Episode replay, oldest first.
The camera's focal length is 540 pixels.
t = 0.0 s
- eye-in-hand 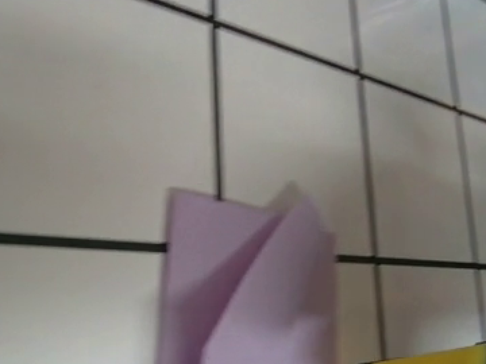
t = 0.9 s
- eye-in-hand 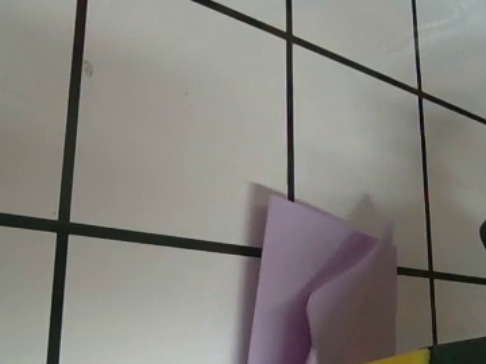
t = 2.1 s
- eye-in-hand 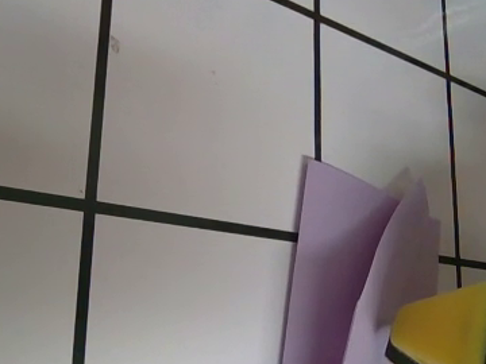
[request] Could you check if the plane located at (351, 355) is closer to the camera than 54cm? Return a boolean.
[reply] true
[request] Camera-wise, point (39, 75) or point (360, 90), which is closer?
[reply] point (39, 75)
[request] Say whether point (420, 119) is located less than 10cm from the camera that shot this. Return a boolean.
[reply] false
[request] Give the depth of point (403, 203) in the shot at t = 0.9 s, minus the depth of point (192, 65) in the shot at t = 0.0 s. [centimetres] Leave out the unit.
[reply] 6.0
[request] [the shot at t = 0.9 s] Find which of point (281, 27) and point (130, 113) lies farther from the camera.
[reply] point (281, 27)
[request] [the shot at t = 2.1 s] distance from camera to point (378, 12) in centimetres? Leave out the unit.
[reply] 27.7
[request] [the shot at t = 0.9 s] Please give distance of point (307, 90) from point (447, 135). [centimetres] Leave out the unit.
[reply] 11.4
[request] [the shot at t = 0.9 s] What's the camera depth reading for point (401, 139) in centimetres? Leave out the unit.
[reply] 29.2
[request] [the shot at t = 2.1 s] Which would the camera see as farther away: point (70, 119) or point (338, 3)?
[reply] point (338, 3)
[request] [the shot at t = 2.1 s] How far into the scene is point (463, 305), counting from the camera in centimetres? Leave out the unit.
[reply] 18.7
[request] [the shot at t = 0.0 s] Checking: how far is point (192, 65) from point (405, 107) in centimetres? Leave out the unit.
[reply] 15.4
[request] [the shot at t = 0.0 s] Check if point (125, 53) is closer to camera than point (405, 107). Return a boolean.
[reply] true
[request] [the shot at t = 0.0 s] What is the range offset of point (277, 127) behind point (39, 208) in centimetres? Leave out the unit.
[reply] 8.3
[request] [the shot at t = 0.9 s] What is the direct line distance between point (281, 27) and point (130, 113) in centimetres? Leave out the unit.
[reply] 9.5
